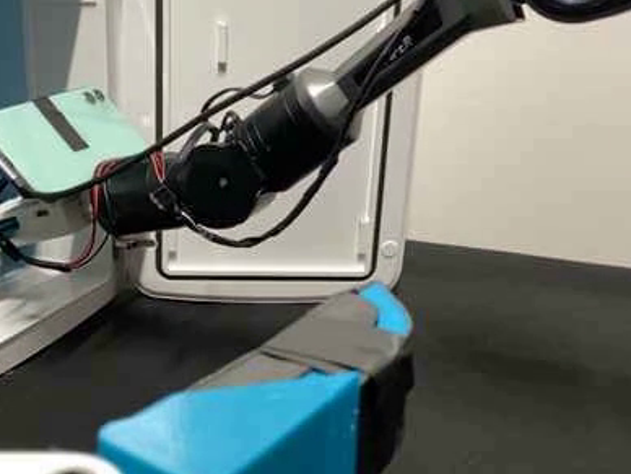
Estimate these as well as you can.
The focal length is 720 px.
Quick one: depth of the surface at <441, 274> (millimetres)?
773
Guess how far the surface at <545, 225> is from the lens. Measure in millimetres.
822
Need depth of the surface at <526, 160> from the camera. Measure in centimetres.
80.6
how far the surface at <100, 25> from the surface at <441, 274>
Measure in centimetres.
41.8
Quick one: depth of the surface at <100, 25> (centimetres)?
58.5
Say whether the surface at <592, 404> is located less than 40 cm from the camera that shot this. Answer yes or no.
no
